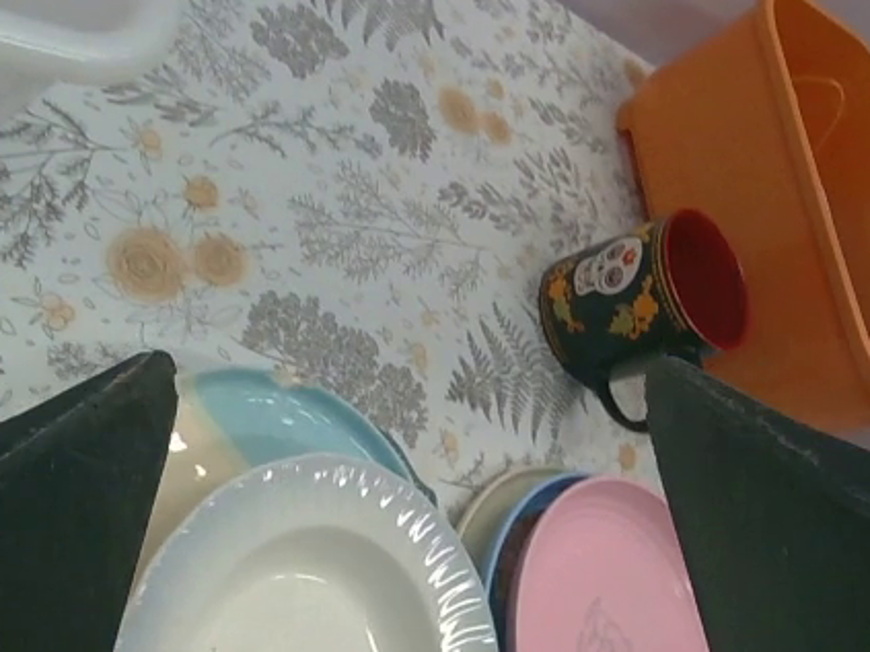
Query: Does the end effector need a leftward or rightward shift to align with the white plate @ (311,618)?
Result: left
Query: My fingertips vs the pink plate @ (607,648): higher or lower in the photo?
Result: higher
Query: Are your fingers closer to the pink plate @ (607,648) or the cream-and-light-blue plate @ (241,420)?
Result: cream-and-light-blue plate
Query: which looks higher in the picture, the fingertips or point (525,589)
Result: the fingertips
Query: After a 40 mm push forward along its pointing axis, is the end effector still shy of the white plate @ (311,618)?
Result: no
